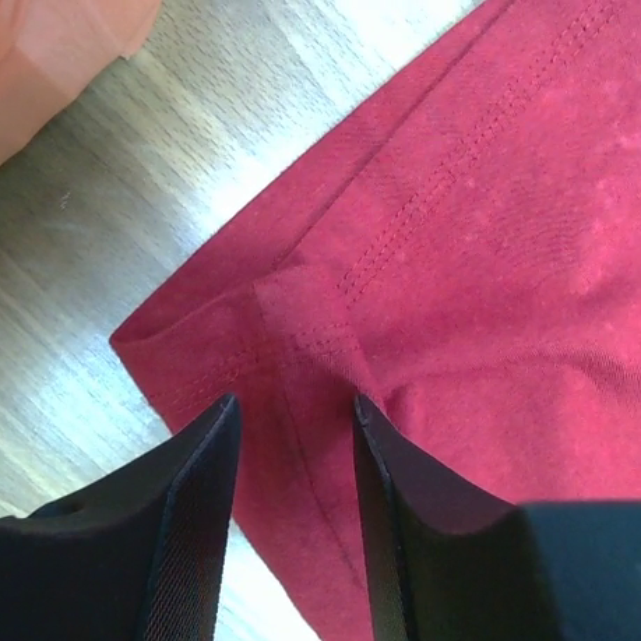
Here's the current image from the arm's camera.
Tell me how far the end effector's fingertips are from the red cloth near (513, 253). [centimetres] 8.7 centimetres
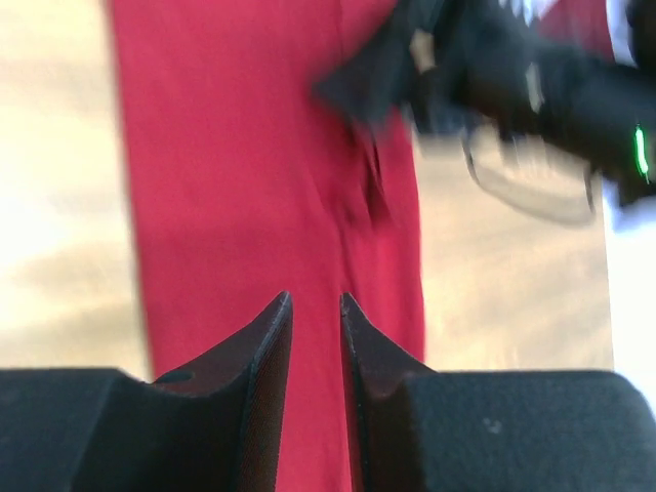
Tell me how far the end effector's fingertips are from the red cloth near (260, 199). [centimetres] 15.2 centimetres
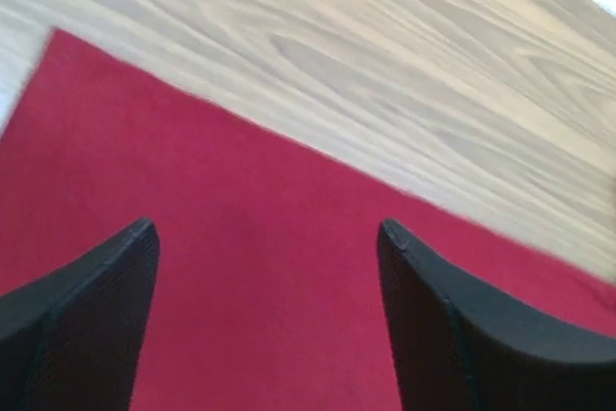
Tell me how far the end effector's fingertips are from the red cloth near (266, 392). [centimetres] 18.4 centimetres
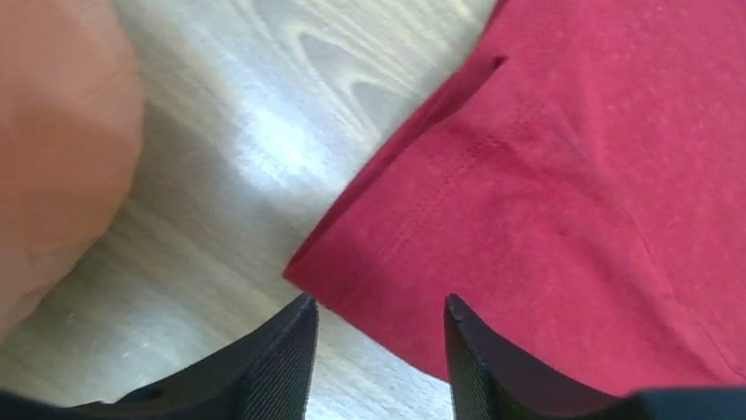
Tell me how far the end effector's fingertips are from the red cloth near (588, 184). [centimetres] 13.1 centimetres
